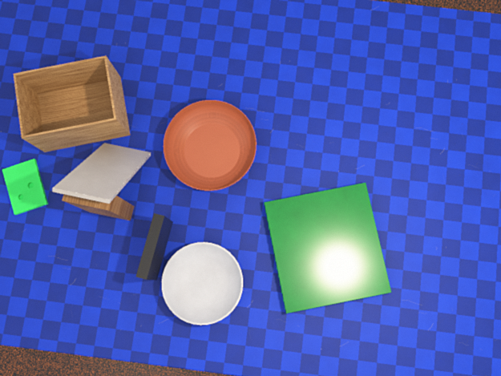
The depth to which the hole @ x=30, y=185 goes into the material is 0.7 cm.
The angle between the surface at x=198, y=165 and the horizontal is 0°.
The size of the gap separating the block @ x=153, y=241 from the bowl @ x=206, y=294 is 1.6 cm.
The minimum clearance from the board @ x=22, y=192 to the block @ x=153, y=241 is 24.8 cm.
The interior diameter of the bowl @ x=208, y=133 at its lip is 19.1 cm.
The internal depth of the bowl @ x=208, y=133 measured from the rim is 4.9 cm.
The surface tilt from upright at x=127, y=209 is 0°.
